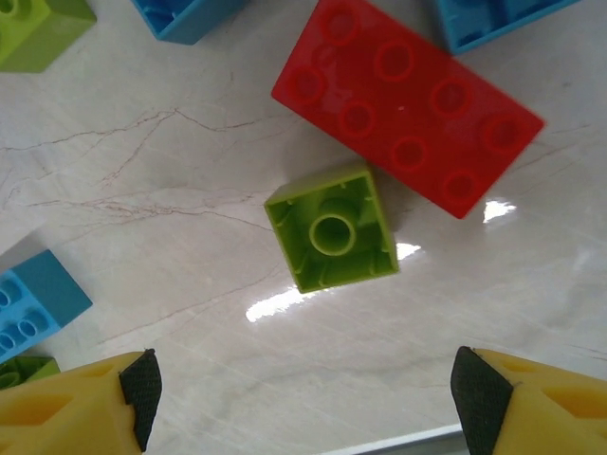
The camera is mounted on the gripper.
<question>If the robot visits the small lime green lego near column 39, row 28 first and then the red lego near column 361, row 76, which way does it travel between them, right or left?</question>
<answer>right</answer>
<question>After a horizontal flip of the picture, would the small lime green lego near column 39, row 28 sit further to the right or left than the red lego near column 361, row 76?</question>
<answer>right</answer>
